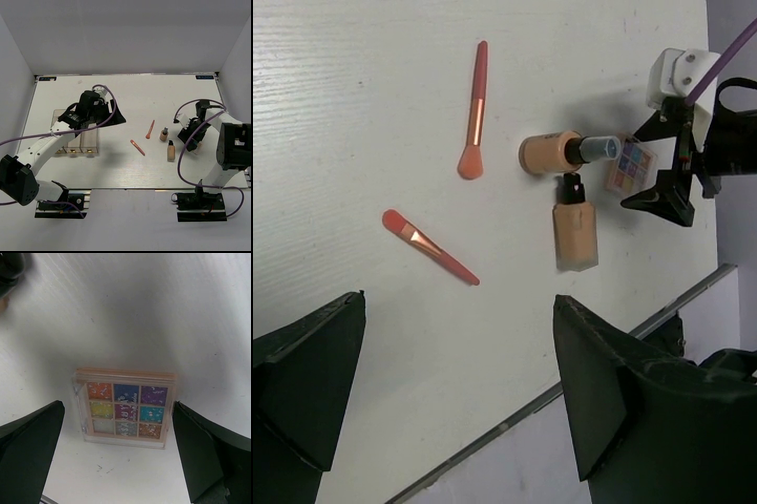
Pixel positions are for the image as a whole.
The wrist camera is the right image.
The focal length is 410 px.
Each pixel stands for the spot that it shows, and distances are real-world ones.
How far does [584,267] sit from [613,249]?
0.092 m

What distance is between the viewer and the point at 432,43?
1.077 feet

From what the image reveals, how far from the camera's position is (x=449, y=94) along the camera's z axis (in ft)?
1.130

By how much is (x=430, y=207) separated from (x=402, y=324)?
0.335 feet

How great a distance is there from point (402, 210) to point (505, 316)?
0.154 meters

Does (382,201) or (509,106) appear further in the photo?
(509,106)

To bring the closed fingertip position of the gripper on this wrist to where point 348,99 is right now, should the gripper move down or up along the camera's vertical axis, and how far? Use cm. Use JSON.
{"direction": "up", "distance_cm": 12.9}

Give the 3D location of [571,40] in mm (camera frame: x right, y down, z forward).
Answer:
(68, -216, 427)

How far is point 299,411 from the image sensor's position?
0.092 metres

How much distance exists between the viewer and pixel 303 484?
0.095m

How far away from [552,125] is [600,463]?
0.374m

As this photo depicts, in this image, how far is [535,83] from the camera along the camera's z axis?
0.403 meters

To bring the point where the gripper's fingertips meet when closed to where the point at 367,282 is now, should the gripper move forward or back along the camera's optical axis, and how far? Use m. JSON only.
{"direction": "forward", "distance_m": 0.169}

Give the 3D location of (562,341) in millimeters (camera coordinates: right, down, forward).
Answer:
(18, 29, 136)

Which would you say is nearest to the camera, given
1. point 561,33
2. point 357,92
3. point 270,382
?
point 270,382

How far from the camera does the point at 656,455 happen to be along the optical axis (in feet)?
0.220

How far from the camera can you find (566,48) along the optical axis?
1.389 ft

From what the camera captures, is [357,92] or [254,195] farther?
[357,92]

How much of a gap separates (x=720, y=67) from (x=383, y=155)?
26.1 cm

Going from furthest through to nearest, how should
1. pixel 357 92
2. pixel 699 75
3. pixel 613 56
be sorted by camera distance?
pixel 613 56
pixel 699 75
pixel 357 92

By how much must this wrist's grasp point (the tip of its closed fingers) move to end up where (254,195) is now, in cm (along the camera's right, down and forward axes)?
(-14.8, -5.6, 11.1)

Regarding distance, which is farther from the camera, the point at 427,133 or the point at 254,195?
the point at 427,133

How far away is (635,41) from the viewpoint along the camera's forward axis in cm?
49.3

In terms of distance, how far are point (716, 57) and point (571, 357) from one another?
30.7cm

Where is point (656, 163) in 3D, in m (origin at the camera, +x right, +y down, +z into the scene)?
(0.193, -0.113, 0.544)

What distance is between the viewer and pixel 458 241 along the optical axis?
368 millimetres

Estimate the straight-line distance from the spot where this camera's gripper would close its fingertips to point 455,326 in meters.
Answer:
0.236
